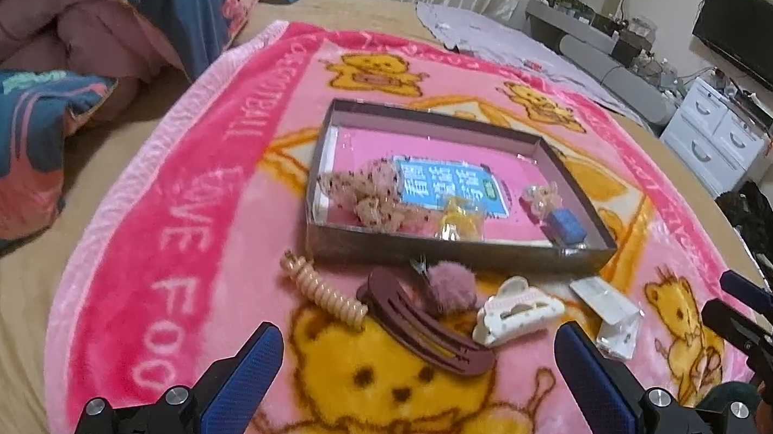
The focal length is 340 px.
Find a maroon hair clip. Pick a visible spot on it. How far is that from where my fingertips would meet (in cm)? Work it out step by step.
Where the fingertips would meet: at (415, 323), depth ≈ 13.1 cm
Maroon hair clip: at (415, 329), depth ≈ 22.7 cm
Ahead = object depth - fingertip depth = 22.7 - 13.1 = 9.6 cm
Right of the fingertips ≈ 0.0 cm
Down from the fingertips ≈ 3.0 cm
Distance = sqrt(ahead^2 + right^2 + down^2) = sqrt(9.6^2 + 0.0^2 + 3.0^2) = 10.1 cm
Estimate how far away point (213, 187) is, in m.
0.281
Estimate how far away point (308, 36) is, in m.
0.574
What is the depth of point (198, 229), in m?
0.241
